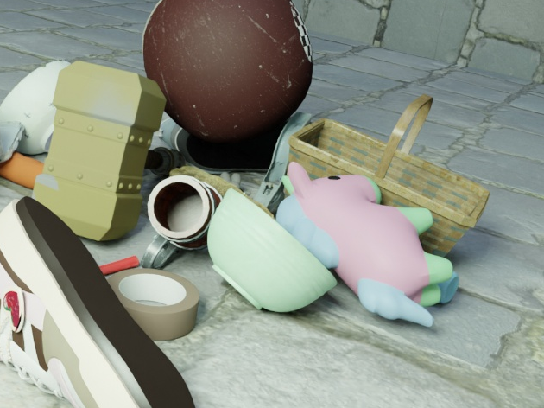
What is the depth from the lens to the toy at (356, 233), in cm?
87.5
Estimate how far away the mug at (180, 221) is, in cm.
88.4
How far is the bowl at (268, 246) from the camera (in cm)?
82.1
